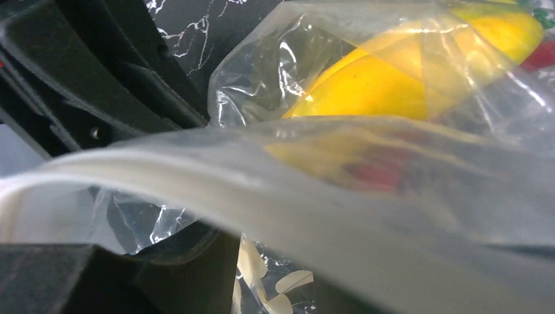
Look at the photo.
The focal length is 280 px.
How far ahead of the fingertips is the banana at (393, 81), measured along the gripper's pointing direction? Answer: 36mm.
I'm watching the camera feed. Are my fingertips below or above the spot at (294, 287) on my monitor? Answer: Above.
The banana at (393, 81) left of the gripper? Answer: No.
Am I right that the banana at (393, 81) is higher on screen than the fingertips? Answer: Yes.
